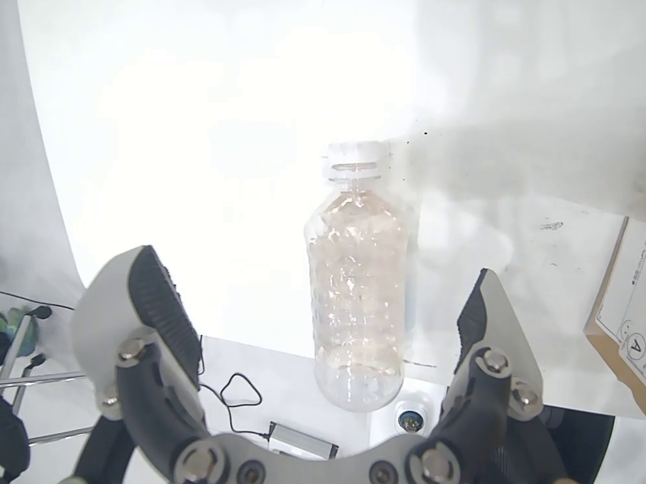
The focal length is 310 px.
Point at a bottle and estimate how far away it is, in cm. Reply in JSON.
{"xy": [356, 235], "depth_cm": 19.2}
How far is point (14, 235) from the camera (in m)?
1.293
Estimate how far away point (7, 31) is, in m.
0.953
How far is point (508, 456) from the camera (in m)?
0.072
